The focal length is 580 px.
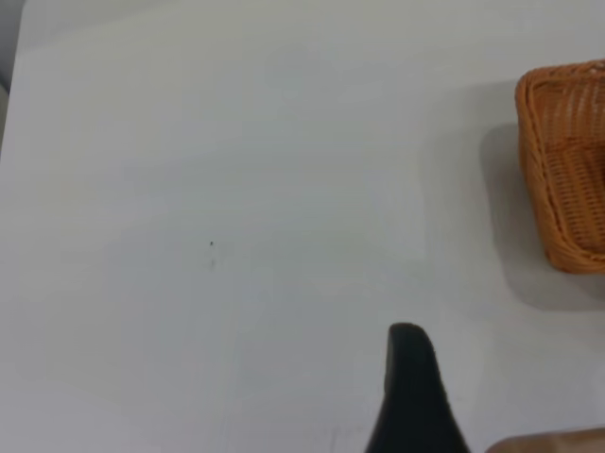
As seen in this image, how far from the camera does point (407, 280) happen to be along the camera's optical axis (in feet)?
1.712

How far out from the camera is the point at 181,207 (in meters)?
0.566

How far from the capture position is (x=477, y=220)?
0.550 metres

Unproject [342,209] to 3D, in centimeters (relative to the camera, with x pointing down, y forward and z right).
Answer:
(-2.3, 56.0, 3.2)

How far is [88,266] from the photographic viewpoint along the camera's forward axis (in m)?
0.535

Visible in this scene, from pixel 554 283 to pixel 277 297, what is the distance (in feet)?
0.809

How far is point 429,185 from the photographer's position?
571mm

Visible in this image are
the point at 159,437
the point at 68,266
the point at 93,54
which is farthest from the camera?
the point at 93,54

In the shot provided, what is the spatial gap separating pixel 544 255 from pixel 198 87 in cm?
39.7

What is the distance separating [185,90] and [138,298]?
0.249m

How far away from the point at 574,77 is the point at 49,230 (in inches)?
19.63

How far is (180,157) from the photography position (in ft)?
1.954

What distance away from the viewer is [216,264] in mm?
534

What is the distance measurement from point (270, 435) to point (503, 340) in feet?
0.688

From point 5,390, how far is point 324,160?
0.351 metres

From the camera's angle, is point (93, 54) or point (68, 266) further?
point (93, 54)

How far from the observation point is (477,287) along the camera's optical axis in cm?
51.8

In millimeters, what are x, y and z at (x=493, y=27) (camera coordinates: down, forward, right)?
(-235, 668, 211)

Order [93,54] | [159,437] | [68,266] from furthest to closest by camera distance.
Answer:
1. [93,54]
2. [68,266]
3. [159,437]

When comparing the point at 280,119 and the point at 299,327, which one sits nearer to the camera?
the point at 299,327

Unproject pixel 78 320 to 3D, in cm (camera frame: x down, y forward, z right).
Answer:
(7.7, 50.9, -20.1)

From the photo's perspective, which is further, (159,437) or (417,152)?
(417,152)

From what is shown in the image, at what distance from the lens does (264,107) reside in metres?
0.626
